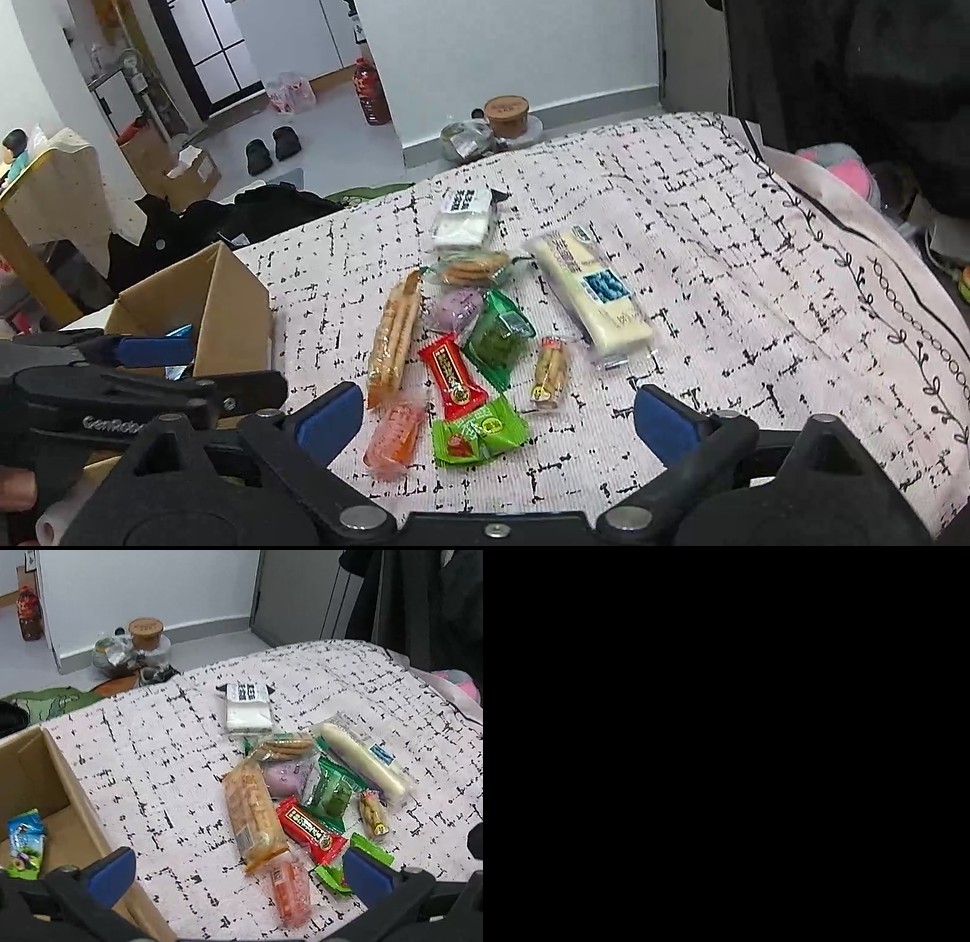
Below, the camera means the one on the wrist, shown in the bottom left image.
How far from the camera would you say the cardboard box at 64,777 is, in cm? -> 19.4 cm.
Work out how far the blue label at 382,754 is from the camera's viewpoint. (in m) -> 0.342 m.
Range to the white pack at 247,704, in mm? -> 375 mm.
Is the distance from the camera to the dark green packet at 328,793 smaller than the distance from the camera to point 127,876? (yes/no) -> No.
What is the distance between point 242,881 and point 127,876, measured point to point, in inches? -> 6.2 in.
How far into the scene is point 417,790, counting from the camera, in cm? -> 34.1 cm.
